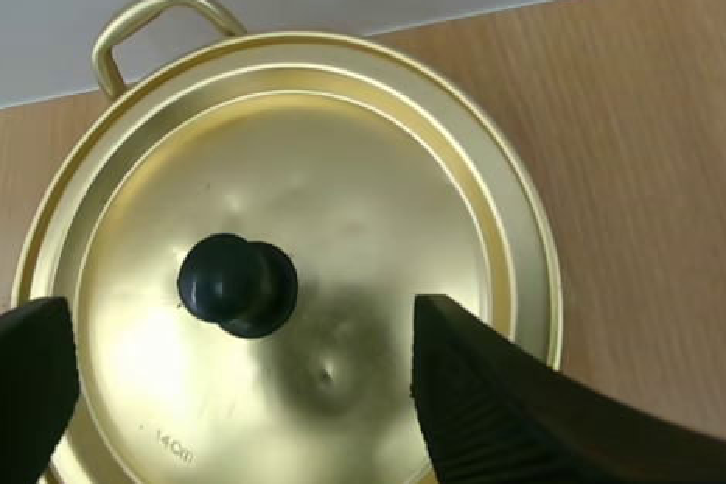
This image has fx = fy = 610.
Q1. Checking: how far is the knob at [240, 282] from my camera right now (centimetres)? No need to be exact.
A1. Estimated at 15 centimetres.

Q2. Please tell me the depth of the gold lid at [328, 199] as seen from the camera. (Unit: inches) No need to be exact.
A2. Depth: 7 inches.

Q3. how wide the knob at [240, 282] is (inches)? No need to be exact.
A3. I'd put it at 1 inch.

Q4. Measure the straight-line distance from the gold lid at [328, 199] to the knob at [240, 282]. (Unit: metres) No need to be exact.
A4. Close to 0.04 metres.

